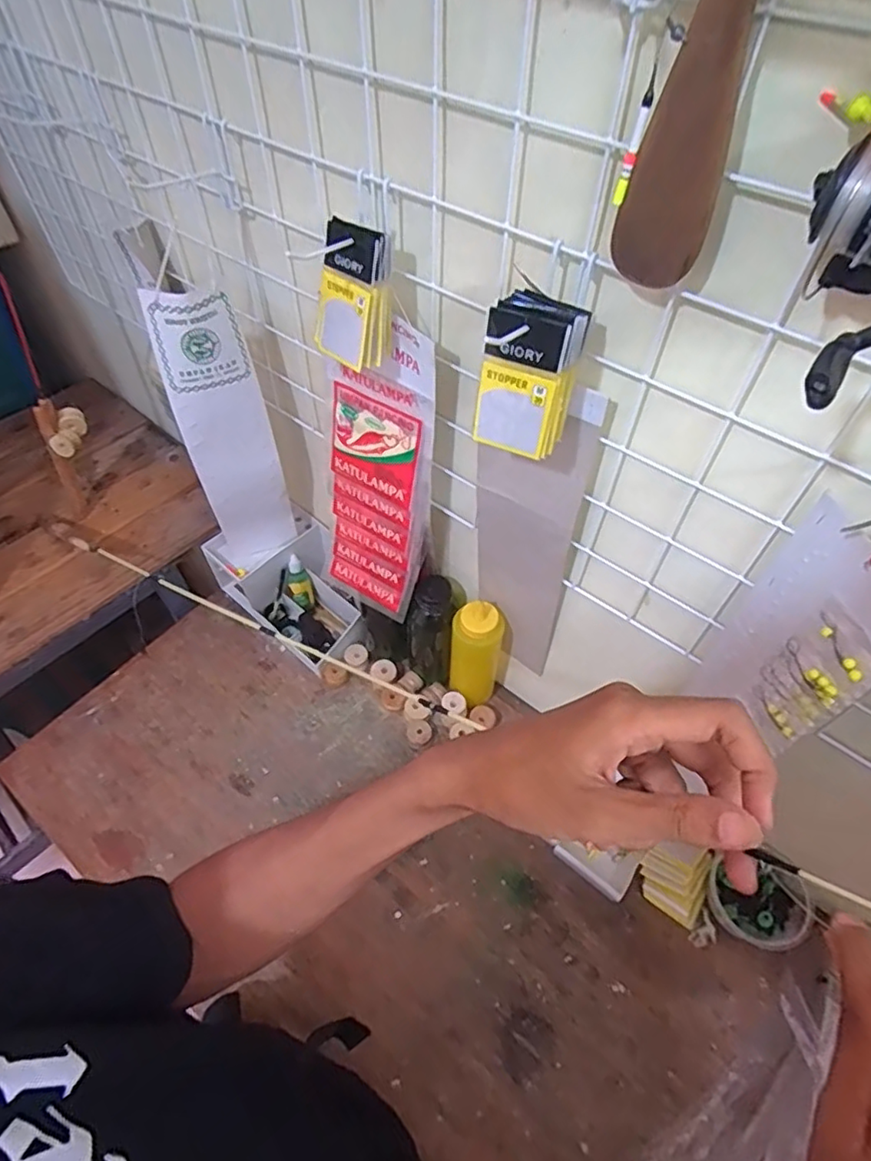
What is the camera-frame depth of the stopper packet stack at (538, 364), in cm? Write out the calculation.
Opposite edges: (545, 295), (505, 452)
Actual size across the line of sight ~ 10.8 cm
Size in the image = sqrt((545 - 505)**2 + (452 - 295)**2) = 162 px
Focal length ~ 610 px
Depth = focal length * actual size / size in the image = 610 * 10.8 / 162 = 40.7 cm
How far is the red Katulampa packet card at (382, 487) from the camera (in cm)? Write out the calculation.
Opposite edges: (397, 316), (397, 620)
Actual size across the line of sight ~ 31.0 cm
Size in the image = 620 - 316 = 304 px
Depth = focal length * actual size / size in the image = 610 * 31.0 / 304 = 62.2 cm
